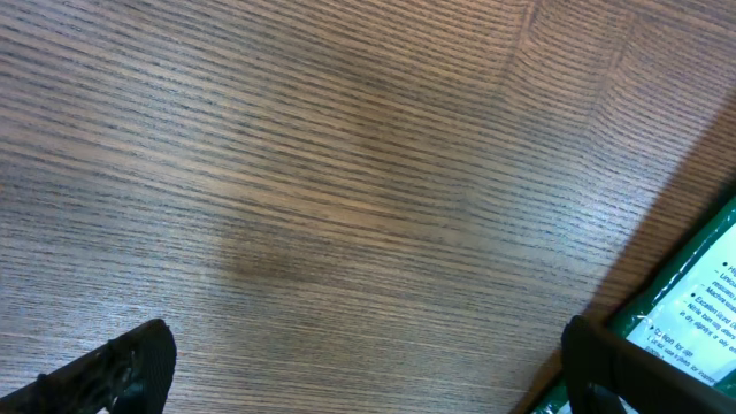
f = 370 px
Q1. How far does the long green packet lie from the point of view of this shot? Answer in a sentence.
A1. The long green packet appears at a camera distance of 14.3 centimetres.

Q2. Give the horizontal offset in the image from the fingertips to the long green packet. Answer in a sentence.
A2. To line the gripper up with the long green packet, it needs to move 12.1 centimetres right.

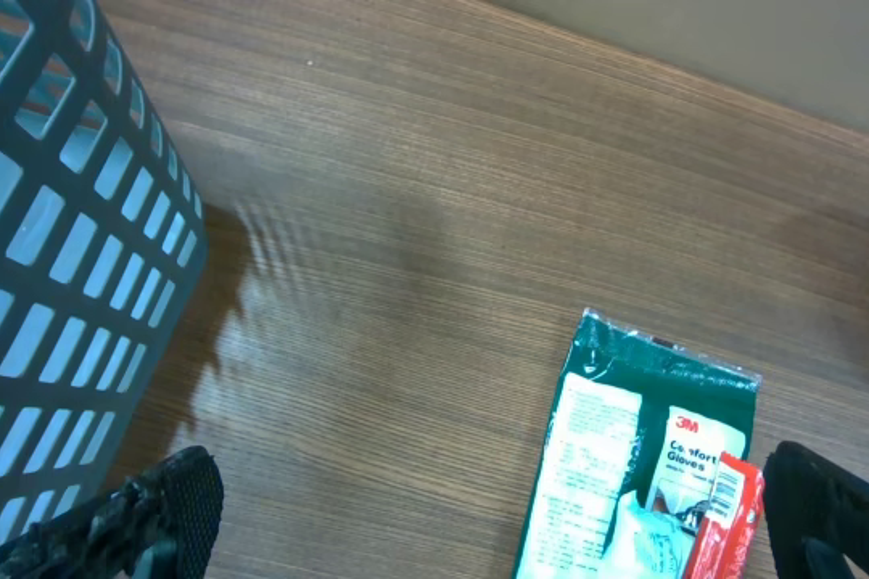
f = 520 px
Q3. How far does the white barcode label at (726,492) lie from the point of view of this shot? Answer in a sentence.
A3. The white barcode label at (726,492) appears at a camera distance of 33.4 centimetres.

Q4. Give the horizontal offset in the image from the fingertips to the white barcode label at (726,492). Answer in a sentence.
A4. To line the gripper up with the white barcode label at (726,492), it needs to move 15.1 centimetres right.

